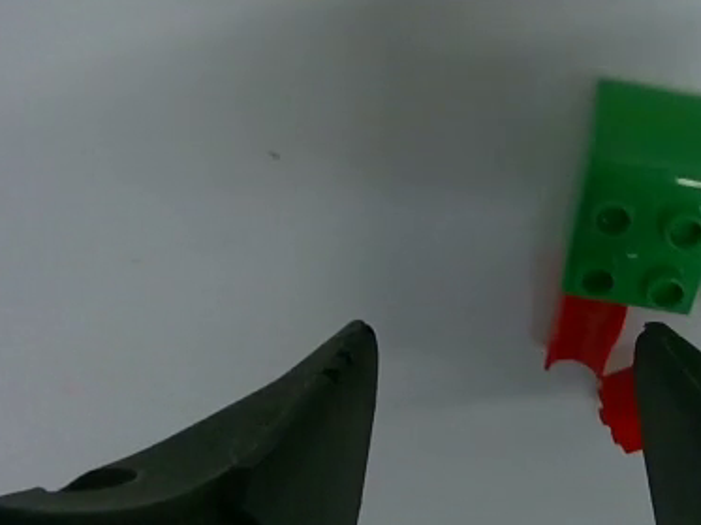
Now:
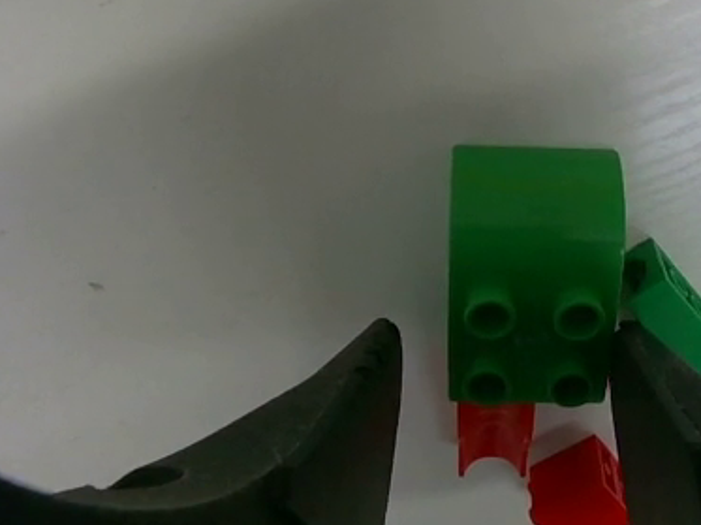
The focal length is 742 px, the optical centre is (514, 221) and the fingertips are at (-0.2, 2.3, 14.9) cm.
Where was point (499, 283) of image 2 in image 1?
[624, 194]
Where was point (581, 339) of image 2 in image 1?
[685, 251]
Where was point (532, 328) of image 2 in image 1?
[645, 236]
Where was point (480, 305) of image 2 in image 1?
[607, 209]
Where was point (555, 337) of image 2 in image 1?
[663, 246]
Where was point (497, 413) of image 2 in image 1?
[591, 314]
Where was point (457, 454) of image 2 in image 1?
[546, 349]
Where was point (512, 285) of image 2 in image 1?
[634, 197]
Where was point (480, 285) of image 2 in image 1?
[607, 193]
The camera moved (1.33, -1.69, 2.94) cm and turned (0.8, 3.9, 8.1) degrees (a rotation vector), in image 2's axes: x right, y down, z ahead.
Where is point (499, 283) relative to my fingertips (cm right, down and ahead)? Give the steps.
Match in image 1: (624, 194)
Lens distortion: small
Without the rotation = (624, 194) rotated by (-0.8, -3.9, -8.1) degrees = (569, 193)
Shift in y = 193 − 283 = -90 px
Pixels from centre = 193 − 221 = -28 px
Depth = (focal length × move down − pixels from centre × move ahead) / shift = (742 × (-1.69) − (-28) × 2.94) / (-90) = (-1253.98 − (-82.32)) / (-90) = -1171.66 / (-90) = 13.0 cm
Right of the camera = (x − centre x) × depth / focal length = (499 − 514) × 13.0 / 742 = -0.3 cm
Down from the camera = (y − centre y) × depth / focal length = (283 − 221) × 13.0 / 742 = 1.1 cm
Offset = (right, down, depth) − fingertips = (-0.3, 1.1, 13.0) − (-0.2, 2.3, 14.9) = (-0.1, -1.2, -1.9) cm
Between the fingers? no
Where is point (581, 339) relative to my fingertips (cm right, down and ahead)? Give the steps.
Match in image 1: (685, 251)
Lens distortion: small
Without the rotation = (685, 251) rotated by (-0.8, -3.9, -8.1) degrees = (636, 240)
Shift in y = 240 − 339 = -99 px
Pixels from centre = 240 − 221 = 19 px
Depth = (focal length × move down − pixels from centre × move ahead) / shift = (742 × (-1.69) − 19 × 2.94) / (-99) = (-1253.98 − 55.86) / (-99) = -1309.84 / (-99) = 13.2 cm
Right of the camera = (x − centre x) × depth / focal length = (581 − 514) × 13.2 / 742 = 1.2 cm
Down from the camera = (y − centre y) × depth / focal length = (339 − 221) × 13.2 / 742 = 2.1 cm
Offset = (right, down, depth) − fingertips = (1.2, 2.1, 13.2) − (-0.2, 2.3, 14.9) = (1.4, -0.2, -1.7) cm
Between the fingers? maybe
